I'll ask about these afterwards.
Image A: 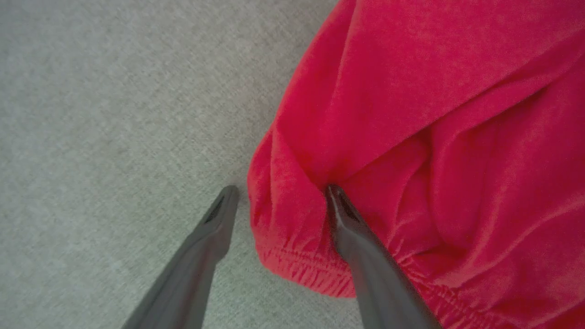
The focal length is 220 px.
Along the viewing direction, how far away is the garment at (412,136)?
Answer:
100 mm.
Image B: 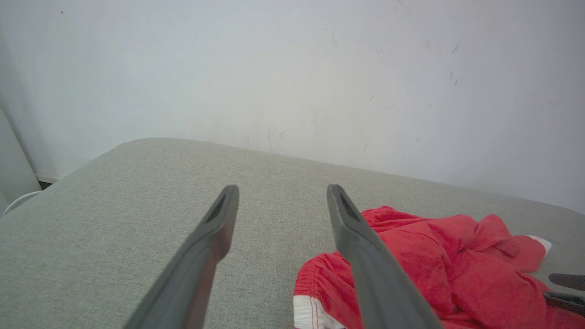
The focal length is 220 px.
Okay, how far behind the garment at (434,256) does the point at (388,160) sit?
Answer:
438 mm.
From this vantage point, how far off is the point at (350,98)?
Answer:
554 mm.
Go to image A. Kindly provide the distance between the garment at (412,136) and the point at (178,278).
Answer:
105 mm.
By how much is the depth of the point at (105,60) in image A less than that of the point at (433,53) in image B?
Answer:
389 mm.
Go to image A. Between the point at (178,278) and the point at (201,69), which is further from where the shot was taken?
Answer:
The point at (201,69).
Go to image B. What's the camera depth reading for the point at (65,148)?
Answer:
711 mm.
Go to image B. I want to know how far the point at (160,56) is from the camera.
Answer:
541 mm.
